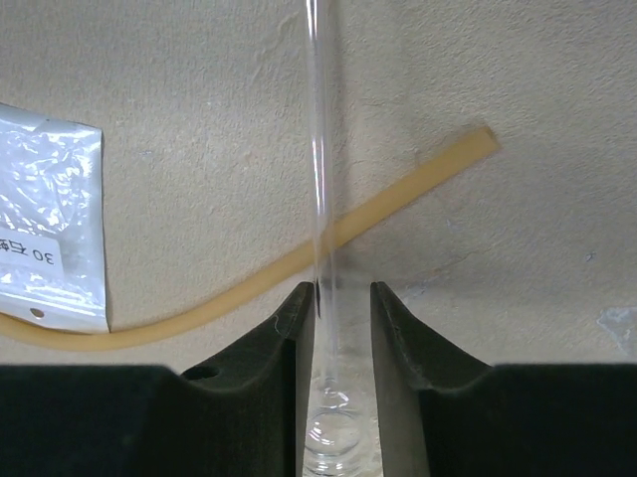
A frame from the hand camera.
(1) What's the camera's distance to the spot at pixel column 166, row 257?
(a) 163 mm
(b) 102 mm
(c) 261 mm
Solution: (a) 163 mm
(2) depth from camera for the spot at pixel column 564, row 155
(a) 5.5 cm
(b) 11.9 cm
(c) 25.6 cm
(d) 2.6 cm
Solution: (b) 11.9 cm
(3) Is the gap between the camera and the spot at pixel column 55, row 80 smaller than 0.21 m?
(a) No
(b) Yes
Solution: (b) Yes
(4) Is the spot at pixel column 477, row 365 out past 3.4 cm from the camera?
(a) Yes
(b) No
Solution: (a) Yes
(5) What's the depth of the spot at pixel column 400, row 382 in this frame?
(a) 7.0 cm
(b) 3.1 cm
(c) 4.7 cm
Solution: (a) 7.0 cm
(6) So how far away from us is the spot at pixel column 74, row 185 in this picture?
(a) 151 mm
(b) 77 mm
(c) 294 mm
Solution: (a) 151 mm
